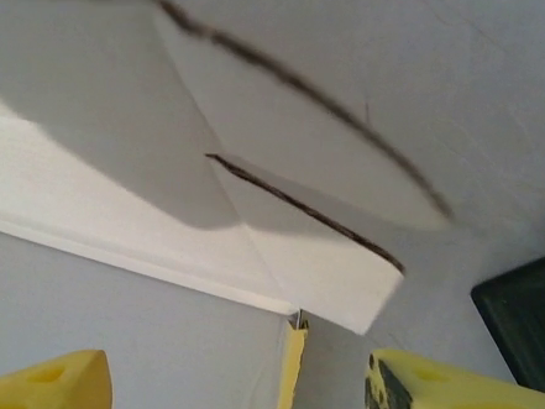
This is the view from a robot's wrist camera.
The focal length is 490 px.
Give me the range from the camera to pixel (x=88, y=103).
Pixel (x=88, y=103) lies at roughly 24.1 centimetres from the camera.
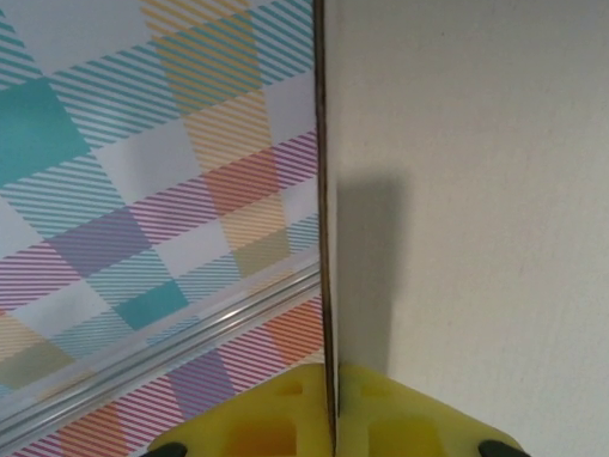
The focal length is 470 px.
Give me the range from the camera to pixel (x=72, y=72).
Pixel (x=72, y=72) lies at roughly 37.8 centimetres from the camera.
